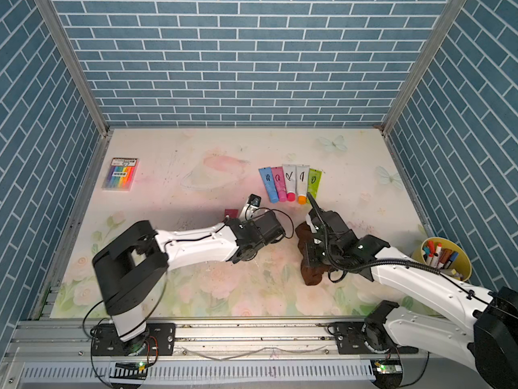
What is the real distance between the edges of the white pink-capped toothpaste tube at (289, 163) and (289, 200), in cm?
15.6
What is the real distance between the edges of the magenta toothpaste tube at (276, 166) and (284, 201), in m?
0.145
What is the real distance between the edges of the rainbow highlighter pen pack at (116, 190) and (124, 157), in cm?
12.5
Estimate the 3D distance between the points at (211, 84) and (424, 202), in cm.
87.2
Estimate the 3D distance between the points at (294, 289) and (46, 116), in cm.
89.5
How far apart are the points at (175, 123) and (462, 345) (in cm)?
108.5
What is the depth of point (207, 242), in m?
0.548
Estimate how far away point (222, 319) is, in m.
0.799
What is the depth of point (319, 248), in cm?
75.0
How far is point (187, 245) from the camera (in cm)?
51.5
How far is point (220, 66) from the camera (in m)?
1.051
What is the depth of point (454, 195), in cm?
90.1
